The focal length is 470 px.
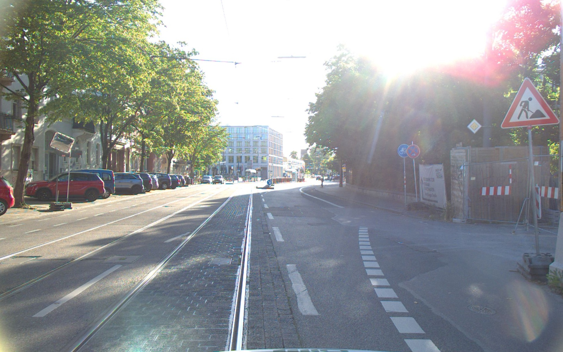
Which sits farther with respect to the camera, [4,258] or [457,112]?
[457,112]

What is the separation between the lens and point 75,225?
579 inches

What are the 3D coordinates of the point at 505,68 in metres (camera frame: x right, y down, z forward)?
(8.25, -3.74, 17.83)

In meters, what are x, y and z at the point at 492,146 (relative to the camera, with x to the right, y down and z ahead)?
(8.13, -0.99, 18.63)

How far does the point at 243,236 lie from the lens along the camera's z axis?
11.8 m

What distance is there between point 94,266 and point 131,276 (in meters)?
1.20

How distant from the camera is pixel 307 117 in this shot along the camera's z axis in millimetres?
51059

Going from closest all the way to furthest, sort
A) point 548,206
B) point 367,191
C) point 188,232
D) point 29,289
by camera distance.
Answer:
point 29,289
point 188,232
point 548,206
point 367,191

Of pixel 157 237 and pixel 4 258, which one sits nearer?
pixel 4 258

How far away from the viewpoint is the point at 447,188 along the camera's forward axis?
21.3 meters

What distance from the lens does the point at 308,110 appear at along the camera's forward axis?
50.7 m

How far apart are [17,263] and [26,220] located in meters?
9.87

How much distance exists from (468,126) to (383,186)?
1684cm

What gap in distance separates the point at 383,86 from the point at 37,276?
24081 mm

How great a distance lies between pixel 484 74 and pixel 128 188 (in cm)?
2738

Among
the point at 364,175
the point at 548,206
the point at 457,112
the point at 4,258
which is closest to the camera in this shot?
the point at 4,258

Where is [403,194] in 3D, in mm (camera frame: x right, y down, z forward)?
(6837, 1162, 27682)

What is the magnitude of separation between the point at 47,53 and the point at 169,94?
15764 millimetres

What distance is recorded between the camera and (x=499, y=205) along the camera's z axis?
16.4m

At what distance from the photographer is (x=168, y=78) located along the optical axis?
3390cm

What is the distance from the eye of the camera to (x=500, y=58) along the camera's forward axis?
18.1 meters

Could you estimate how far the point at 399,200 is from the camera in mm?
28407

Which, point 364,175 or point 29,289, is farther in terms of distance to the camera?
point 364,175
